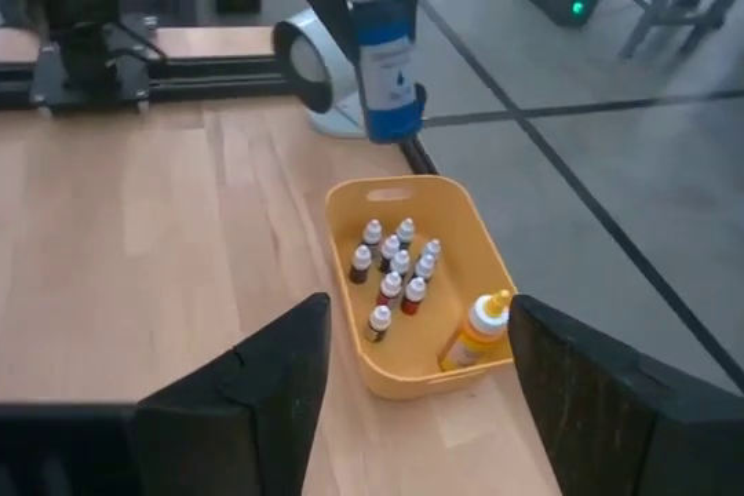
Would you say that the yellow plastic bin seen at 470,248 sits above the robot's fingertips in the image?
yes

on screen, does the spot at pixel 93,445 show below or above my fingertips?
below

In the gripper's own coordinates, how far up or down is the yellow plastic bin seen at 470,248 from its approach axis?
down: 10.3 cm

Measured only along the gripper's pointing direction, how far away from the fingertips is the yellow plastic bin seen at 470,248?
31.3 cm

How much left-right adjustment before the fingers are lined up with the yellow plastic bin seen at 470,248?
right: 7.7 cm

